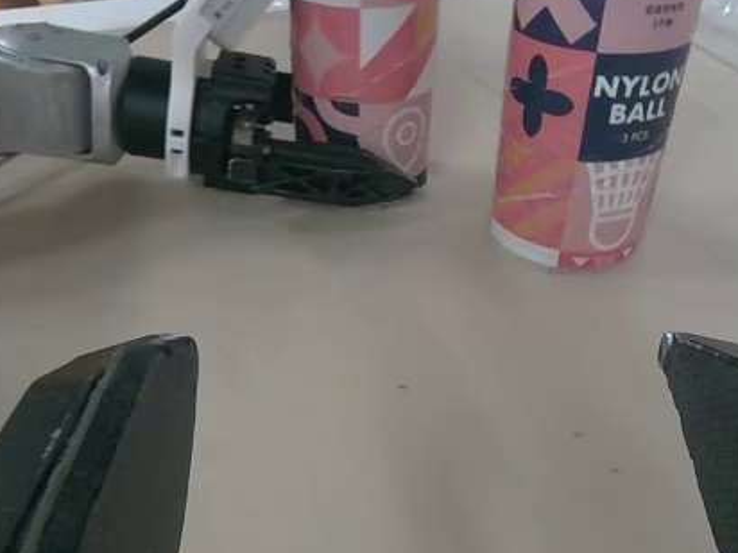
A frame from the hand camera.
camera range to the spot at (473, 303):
28 cm.
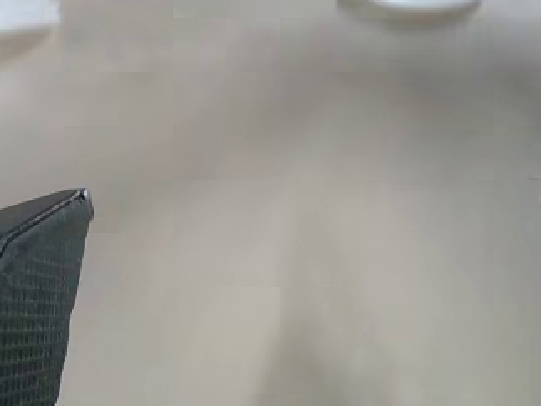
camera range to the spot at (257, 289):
18 cm.
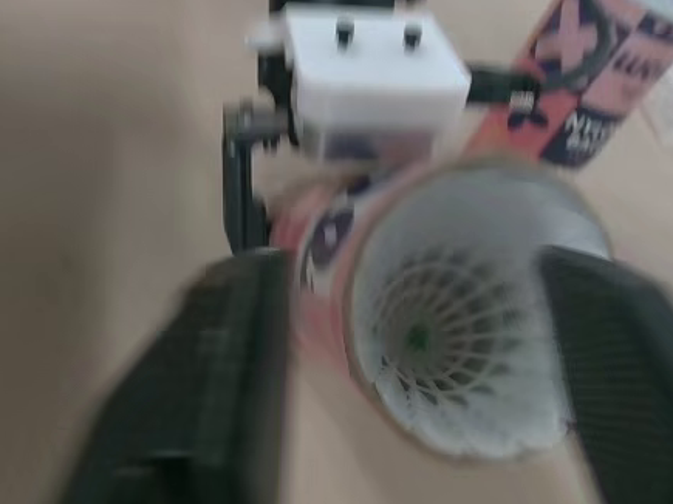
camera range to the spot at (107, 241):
26 cm.
